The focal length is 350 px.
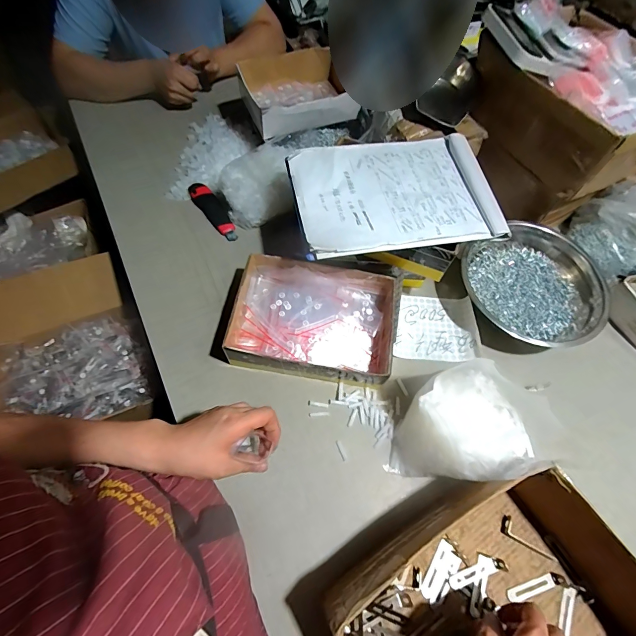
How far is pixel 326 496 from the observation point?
49.2 cm

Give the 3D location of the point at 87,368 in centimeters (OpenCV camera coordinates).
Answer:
(-47.3, 10.3, 70.9)

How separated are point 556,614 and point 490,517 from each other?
0.413 ft

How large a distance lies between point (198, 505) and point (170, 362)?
264 millimetres

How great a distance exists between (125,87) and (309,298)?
0.677 m

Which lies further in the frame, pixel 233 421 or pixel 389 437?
pixel 389 437

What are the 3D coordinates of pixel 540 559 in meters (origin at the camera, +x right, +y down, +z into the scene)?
(0.300, 0.325, 0.467)

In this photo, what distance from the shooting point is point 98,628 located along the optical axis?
0.605 feet

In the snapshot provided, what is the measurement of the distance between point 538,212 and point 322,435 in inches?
23.34

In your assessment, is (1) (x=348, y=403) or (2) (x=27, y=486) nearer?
(2) (x=27, y=486)

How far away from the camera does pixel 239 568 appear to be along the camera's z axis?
1.197 ft

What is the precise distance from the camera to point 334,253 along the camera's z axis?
19.14 inches

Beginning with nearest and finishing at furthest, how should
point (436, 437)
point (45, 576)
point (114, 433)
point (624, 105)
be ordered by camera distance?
point (45, 576), point (114, 433), point (436, 437), point (624, 105)

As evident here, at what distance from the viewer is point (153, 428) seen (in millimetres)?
382

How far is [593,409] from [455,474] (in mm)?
299

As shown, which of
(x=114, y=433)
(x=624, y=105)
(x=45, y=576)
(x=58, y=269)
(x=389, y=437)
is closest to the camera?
(x=45, y=576)

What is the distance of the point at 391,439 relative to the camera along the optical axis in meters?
0.530

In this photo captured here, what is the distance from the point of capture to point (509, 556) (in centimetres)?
46.4

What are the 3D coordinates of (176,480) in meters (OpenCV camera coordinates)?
(-0.153, 0.177, 0.375)

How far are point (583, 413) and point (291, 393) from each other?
47.5 cm

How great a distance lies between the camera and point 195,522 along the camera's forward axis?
1.153 feet

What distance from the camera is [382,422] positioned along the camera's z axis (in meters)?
0.539

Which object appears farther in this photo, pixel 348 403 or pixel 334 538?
pixel 348 403
